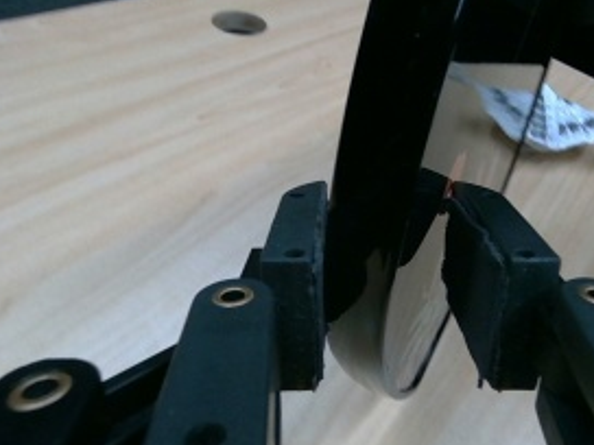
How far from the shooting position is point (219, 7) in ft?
1.526

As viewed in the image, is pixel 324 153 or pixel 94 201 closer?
pixel 94 201

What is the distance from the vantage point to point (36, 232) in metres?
0.255

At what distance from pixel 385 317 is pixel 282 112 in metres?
0.278

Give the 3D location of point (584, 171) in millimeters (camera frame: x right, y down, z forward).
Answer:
(225, -41, 347)

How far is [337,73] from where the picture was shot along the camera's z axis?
0.404 meters

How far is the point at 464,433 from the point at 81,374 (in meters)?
0.183

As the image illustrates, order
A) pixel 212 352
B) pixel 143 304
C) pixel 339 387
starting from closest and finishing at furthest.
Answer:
pixel 212 352
pixel 339 387
pixel 143 304

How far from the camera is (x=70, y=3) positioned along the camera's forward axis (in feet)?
5.909

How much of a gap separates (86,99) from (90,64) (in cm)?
4.5

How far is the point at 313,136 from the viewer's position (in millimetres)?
338

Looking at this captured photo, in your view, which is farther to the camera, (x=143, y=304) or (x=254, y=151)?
(x=254, y=151)

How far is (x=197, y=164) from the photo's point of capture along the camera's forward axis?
0.304 metres

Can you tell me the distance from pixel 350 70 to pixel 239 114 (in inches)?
4.75

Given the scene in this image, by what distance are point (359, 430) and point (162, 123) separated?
233 mm

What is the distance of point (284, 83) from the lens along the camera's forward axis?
15.08 inches

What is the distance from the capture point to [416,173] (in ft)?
0.292

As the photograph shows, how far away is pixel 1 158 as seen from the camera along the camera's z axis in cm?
29.0

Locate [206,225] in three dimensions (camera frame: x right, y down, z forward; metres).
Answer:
(-0.049, 0.002, 0.269)

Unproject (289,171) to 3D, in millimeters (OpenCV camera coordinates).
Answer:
(-4, -33, 309)

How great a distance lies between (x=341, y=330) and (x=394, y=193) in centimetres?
3.4

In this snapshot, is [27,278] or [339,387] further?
[27,278]

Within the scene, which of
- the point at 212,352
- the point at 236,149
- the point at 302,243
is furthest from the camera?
the point at 236,149
